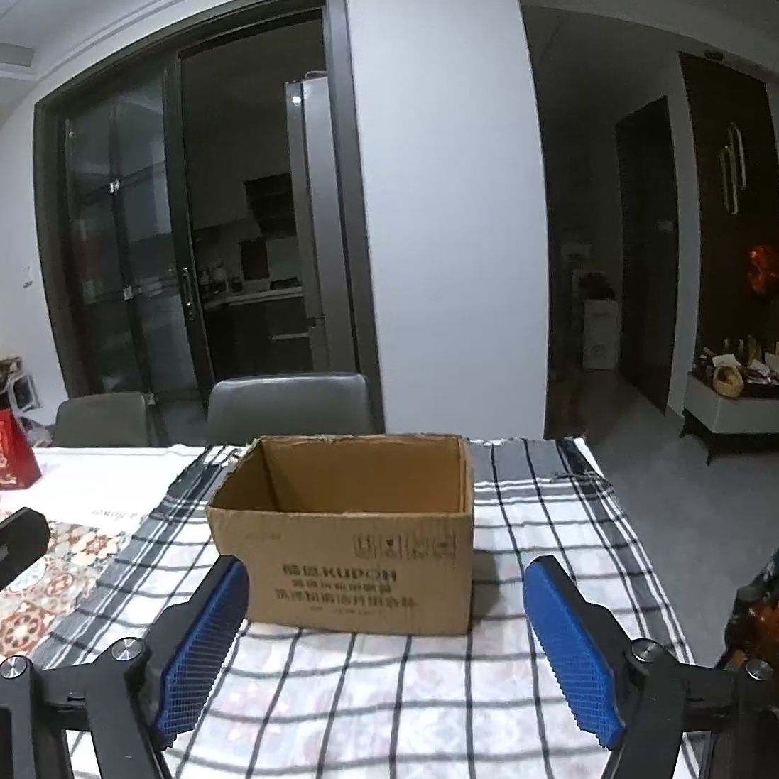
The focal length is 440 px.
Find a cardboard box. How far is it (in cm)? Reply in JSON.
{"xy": [346, 532], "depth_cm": 34.6}
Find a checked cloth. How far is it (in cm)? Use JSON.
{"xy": [358, 753], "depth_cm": 28.9}
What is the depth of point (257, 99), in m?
2.632
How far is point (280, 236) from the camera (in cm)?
348.2
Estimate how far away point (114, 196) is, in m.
1.431
